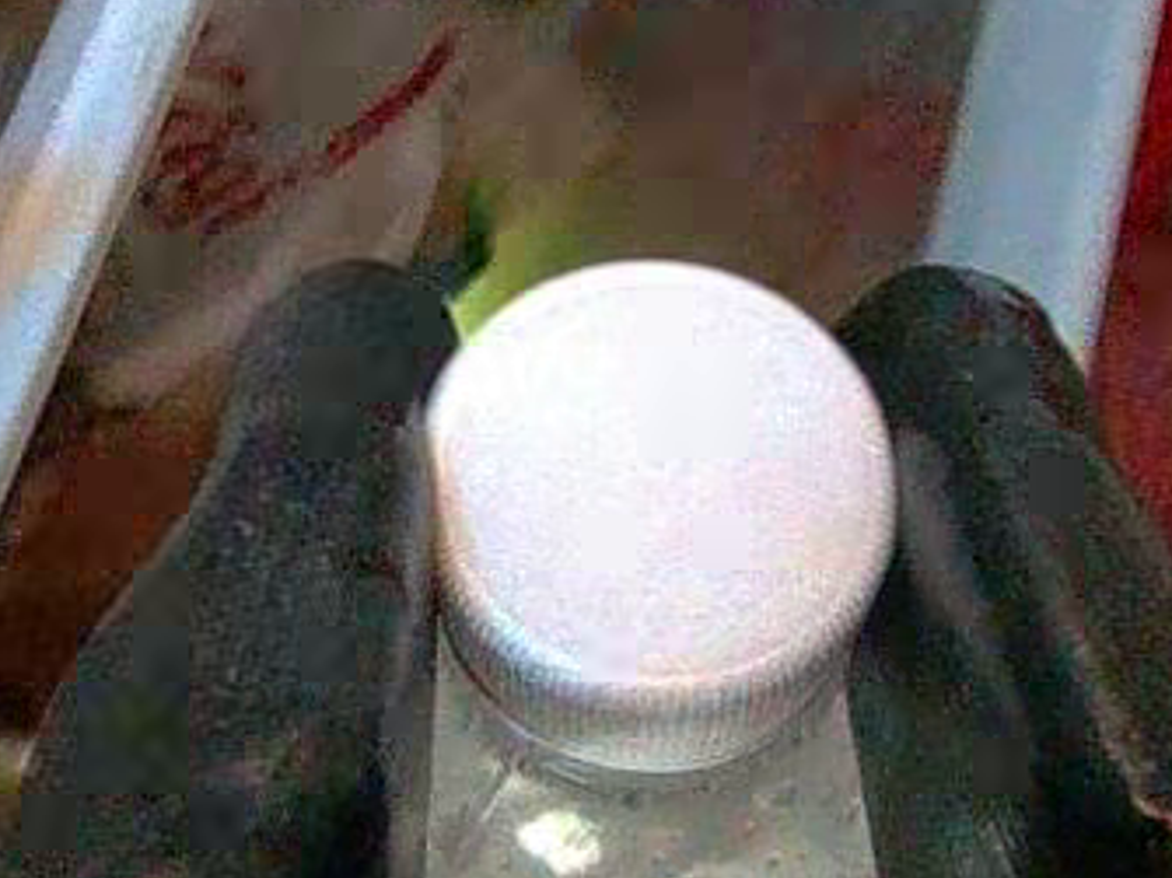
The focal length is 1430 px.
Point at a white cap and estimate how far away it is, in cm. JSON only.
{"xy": [659, 449], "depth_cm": 8.2}
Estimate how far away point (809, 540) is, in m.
0.08
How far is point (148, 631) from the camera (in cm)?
6.5
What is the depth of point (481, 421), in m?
0.08
